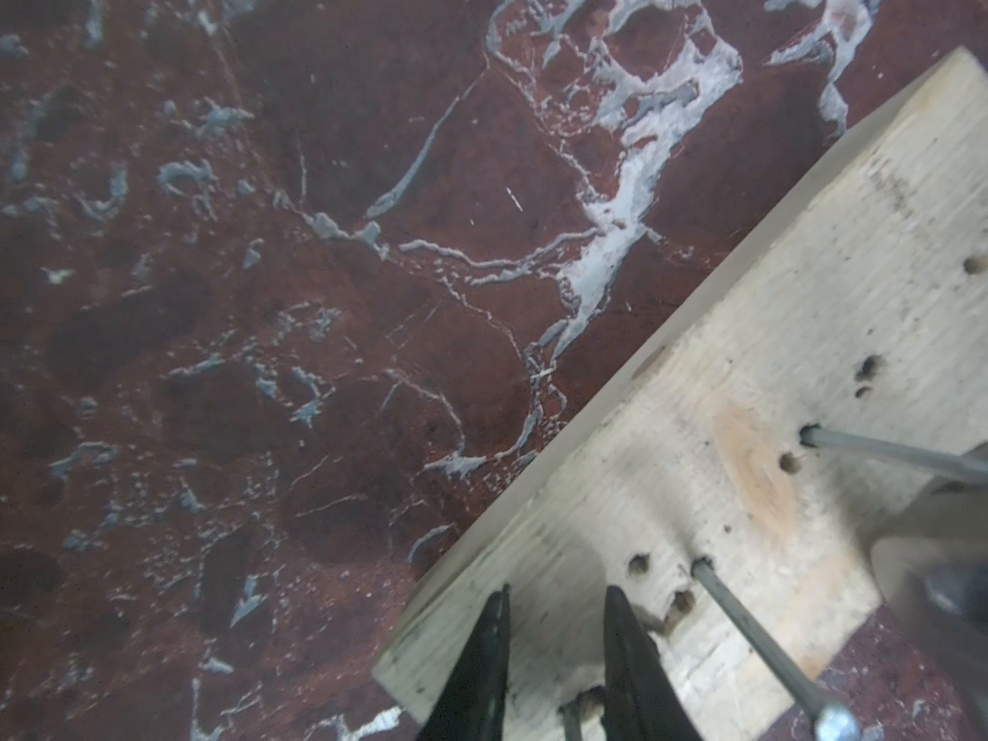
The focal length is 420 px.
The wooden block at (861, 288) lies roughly 101 mm from the fingertips.
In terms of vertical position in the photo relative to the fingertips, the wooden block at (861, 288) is further up.
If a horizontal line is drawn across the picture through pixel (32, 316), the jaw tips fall below it.
